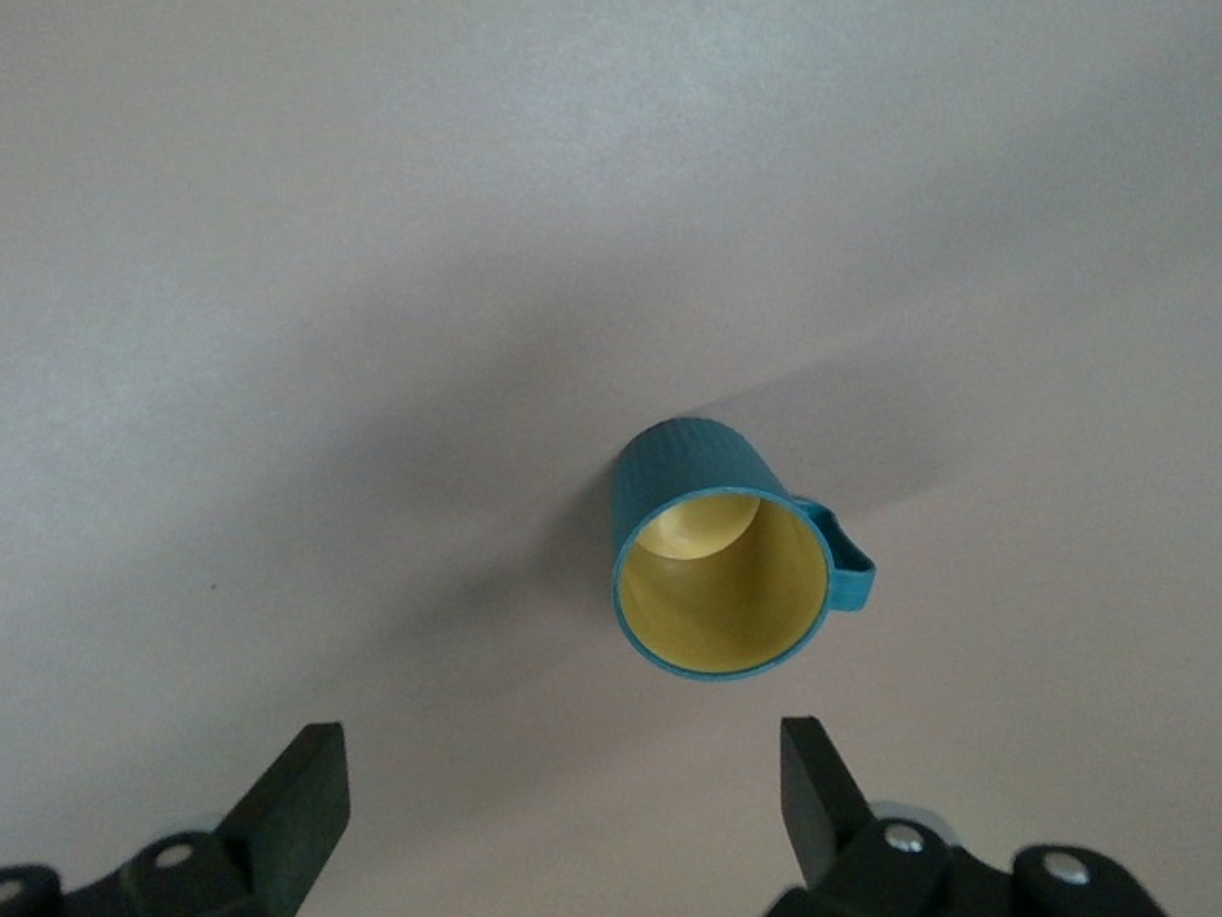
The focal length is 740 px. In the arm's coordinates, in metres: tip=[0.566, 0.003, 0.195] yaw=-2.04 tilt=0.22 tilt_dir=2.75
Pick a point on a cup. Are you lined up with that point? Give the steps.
Cup: pixel (732, 564)
Where the gripper would land: (580, 446)
Error right in the image ~ 0.072 m
Error up in the image ~ -0.056 m
Image right, in the arm's axes = (cos(yaw), sin(yaw)) = (cos(-2.04), sin(-2.04)) = (-0.452, -0.892)
Image up, in the arm's axes = (-sin(yaw), cos(yaw)) = (0.892, -0.452)
Move = error right * image right + error up * image up = 0.072 * (-0.452, -0.892) + (-0.056) * (0.892, -0.452) = (-0.082, -0.039) m
New position = tip + move = (0.566, 0.003) + (-0.082, -0.039) = (0.484, -0.036) m
Distance to move = sqrt((-0.082)**2 + (-0.039)**2) = 0.091 m
Lined up (within 0.02 m)? 0.091 >= 0.02, so no
